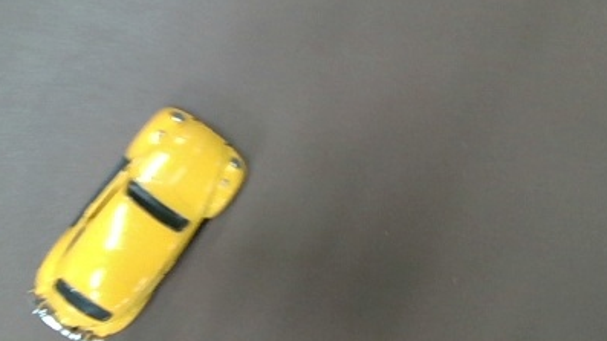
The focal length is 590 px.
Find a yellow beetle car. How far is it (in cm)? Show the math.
Position in the image: (178, 178)
Opposite edges: (60, 333), (212, 130)
Apparent size = sqrt((212 - 60)^2 + (333 - 130)^2) = 254 px
True size: about 10.6 cm
Distance = focal length * true size / apparent size = 590 * 10.6 / 254 = 24.6 cm
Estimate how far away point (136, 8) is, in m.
0.254
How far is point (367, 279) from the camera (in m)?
0.283
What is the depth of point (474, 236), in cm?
28.7
